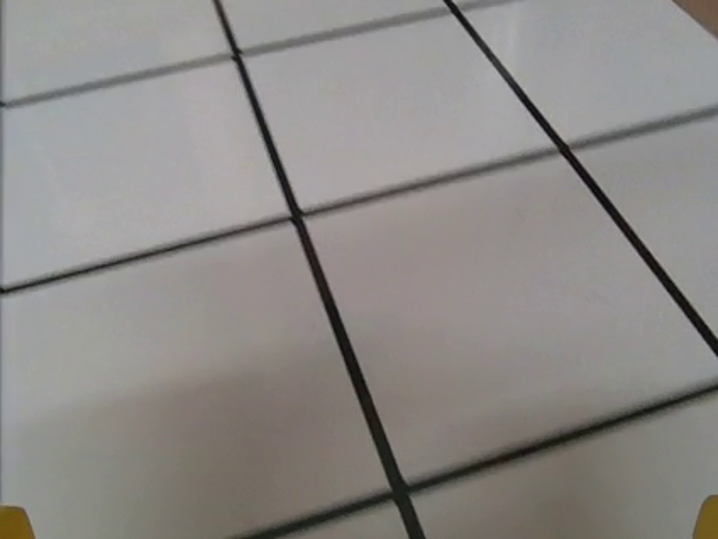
does the point at (292,31) exceed 400 mm in distance from the camera
True or false? -> False
So how far away from us is the point at (2,439) in this picture (millimetres)? Reply in plain English. -> The camera is 176 mm from the point at (2,439).
So how far is the point at (244,133) from the point at (351,458) (millimetres)? Reply in plain English. -> It's about 137 mm.
Distance of the point at (530,409) from camera < 110 mm? True or false? -> False
How far off is the point at (244,133) from whoever took this picture (millimetres)? Reply in plain English. -> It's roughly 255 mm from the lens.
How far is the point at (292,31) away from the point at (2,439) (millimetres)? Reply in plain English. -> They're about 205 mm apart.
Order the point at (361,148) and the point at (696,350) by distance to the camera: which is closest? Reply in plain English. -> Pretty sure it's the point at (696,350).
